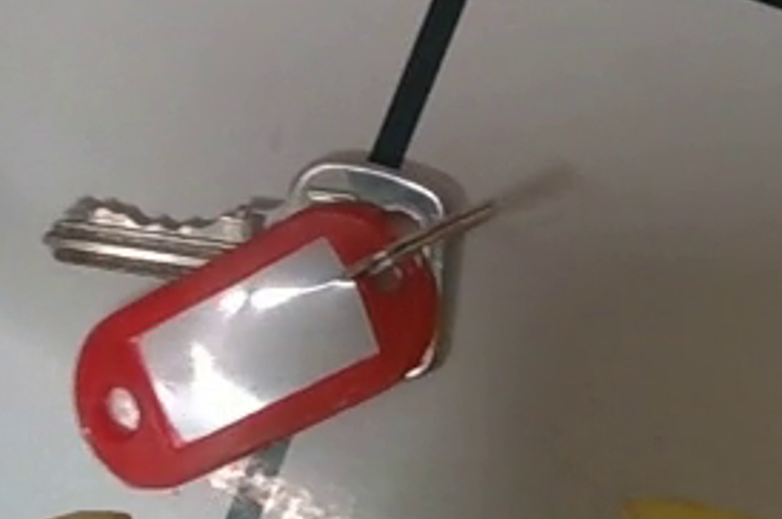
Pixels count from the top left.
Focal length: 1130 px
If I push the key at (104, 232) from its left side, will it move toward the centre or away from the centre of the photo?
toward the centre
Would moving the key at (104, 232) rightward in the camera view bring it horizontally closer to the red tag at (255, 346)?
yes
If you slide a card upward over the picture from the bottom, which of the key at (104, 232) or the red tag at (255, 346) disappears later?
the key
